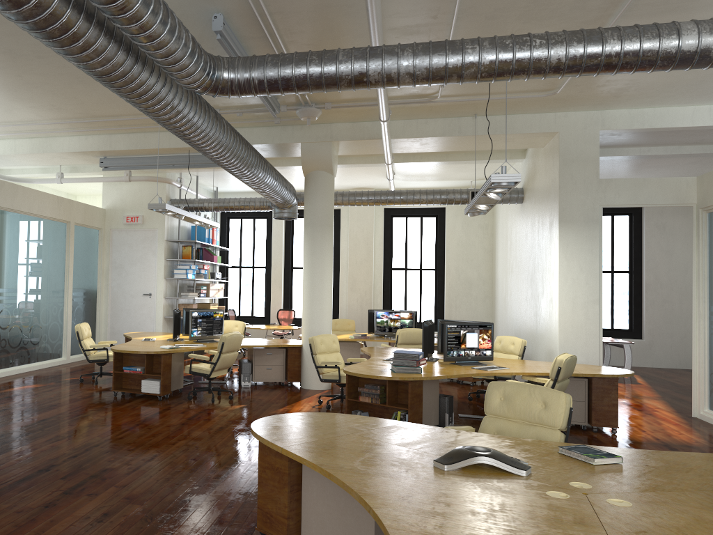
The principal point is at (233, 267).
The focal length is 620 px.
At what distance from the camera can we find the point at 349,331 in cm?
1439

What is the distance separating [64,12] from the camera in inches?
157

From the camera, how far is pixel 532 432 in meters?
4.37

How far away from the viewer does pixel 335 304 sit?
1711 cm

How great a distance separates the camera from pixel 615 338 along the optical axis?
14.5 metres

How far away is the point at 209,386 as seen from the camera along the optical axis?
9321mm

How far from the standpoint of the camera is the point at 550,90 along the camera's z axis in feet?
27.4

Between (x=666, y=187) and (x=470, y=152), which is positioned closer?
(x=666, y=187)

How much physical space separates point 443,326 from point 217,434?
12.6 ft

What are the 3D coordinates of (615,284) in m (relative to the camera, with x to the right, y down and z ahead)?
(14.41, 0.64, 23.29)

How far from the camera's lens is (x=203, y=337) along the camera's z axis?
10.6 metres

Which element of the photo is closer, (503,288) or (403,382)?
(403,382)

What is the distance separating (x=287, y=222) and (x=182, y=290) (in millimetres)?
3938

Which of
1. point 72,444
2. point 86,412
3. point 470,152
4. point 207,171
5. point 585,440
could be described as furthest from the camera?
point 207,171

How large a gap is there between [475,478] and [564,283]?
7.17 meters

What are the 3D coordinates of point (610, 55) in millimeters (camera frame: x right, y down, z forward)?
(2800, -1574, 4585)

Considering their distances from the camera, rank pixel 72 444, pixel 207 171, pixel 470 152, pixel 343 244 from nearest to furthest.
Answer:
pixel 72 444, pixel 470 152, pixel 207 171, pixel 343 244

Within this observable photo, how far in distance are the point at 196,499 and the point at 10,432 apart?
3035 mm

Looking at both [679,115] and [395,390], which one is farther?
[679,115]

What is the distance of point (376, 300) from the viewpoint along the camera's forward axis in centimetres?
1664

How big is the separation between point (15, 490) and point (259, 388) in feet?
19.2

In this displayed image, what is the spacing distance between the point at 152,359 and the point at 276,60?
17.8 ft

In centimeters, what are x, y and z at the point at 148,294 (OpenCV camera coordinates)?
(-197, 62, 1439)
